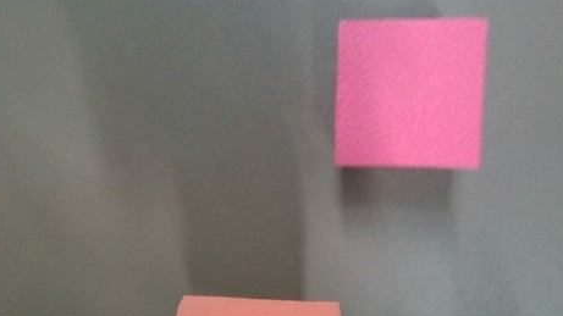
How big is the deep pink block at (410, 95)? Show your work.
True span ≈ 6.0 cm
Edges: (409, 166), (413, 20)
Span in pixels = sqrt((413 - 409)^2 + (166 - 20)^2) = 146 px
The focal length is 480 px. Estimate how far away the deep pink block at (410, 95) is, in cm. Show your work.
Depth = focal length * true span / span in pixels = 480 * 6.0 / 146 = 19.7 cm
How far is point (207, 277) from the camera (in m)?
0.27
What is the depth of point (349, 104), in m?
0.20
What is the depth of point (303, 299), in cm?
26.4
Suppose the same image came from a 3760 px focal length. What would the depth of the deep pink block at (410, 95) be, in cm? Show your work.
Depth = focal length * true span / span in pixels = 3760 * 6.0 / 146 = 154.5 cm
